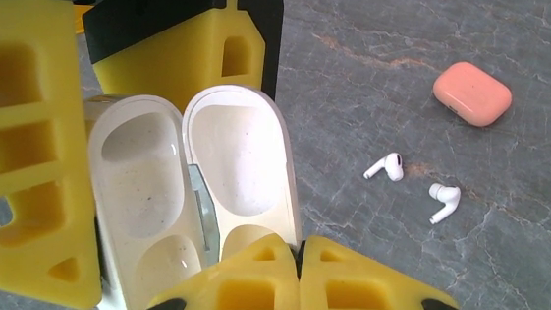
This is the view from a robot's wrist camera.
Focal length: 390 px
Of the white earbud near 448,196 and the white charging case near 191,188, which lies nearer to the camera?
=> the white charging case
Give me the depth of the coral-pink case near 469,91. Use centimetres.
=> 32.3 centimetres
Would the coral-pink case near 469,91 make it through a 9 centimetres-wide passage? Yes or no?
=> yes
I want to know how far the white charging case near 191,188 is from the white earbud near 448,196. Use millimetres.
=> 250 millimetres
